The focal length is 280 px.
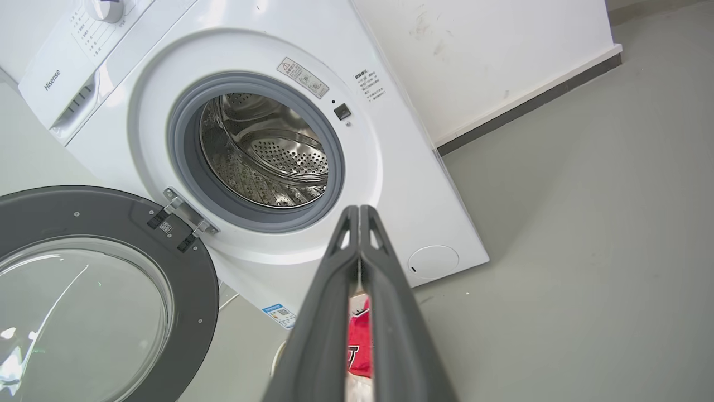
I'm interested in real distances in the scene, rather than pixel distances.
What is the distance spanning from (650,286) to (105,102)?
99.4cm

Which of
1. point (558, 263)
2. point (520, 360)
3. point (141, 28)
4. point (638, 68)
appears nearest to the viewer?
point (141, 28)

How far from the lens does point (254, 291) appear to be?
0.748 m

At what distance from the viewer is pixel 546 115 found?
94.1 centimetres

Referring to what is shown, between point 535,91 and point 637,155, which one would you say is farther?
point 535,91

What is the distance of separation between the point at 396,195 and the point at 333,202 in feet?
0.438

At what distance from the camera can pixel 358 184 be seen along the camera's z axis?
1.813 ft

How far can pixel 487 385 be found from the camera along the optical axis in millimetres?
487

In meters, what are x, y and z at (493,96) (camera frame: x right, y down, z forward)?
(0.515, -0.374, 1.010)

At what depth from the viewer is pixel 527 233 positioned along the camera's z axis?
658 millimetres

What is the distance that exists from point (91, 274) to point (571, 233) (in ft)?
3.090

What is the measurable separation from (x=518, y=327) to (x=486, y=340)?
67 millimetres

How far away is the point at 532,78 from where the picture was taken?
96.0cm

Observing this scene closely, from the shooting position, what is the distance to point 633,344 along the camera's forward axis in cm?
40.8

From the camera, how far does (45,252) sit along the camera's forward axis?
43.0cm

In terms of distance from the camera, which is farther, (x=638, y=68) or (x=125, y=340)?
(x=638, y=68)

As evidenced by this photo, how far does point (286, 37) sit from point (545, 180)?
0.732 metres

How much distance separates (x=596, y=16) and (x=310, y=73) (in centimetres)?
100.2

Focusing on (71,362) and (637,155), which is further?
(637,155)

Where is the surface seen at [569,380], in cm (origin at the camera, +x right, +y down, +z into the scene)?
(34.5, 29.2, 42.5)

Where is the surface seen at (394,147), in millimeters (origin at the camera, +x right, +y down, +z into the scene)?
(70, -89, 482)

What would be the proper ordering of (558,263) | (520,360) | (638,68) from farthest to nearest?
(638,68) > (558,263) > (520,360)

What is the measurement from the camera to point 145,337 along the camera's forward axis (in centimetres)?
51.2
